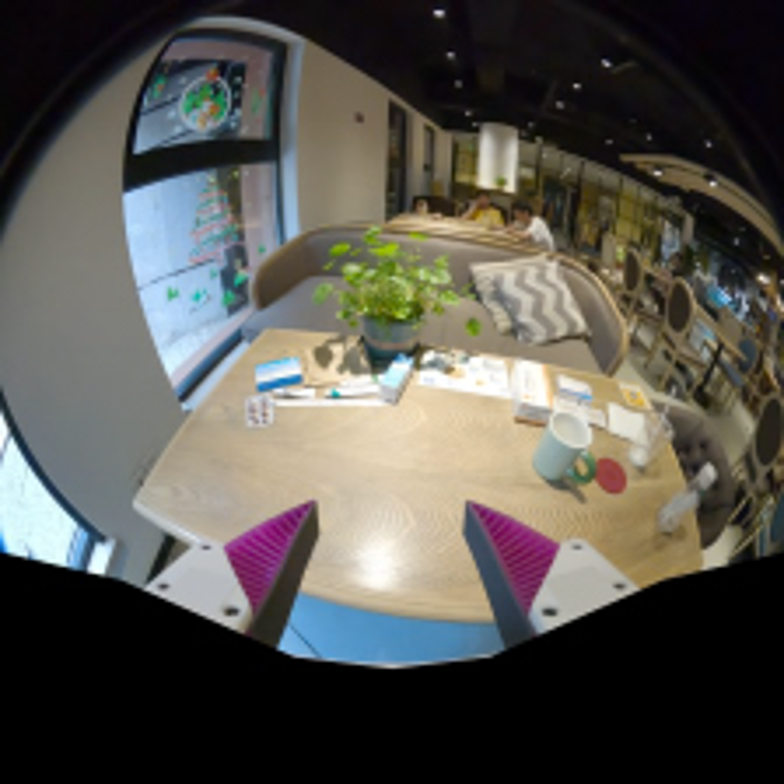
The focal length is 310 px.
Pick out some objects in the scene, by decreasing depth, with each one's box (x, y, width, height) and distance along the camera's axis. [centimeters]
- wooden chair: [620, 248, 42, 92], 204.9 cm
- gray sofa: [242, 224, 384, 150], 144.5 cm
- chevron patterned pillow: [469, 256, 81, 76], 140.2 cm
- chevron patterned pillow: [494, 262, 98, 84], 124.6 cm
- white paper sheet: [416, 357, 95, 42], 70.1 cm
- white box: [511, 360, 42, 64], 60.5 cm
- potted green plant: [312, 228, 164, 132], 60.4 cm
- white card: [245, 392, 28, 35], 59.9 cm
- light blue mug: [532, 413, 63, 70], 49.4 cm
- red round coaster: [595, 458, 31, 36], 47.8 cm

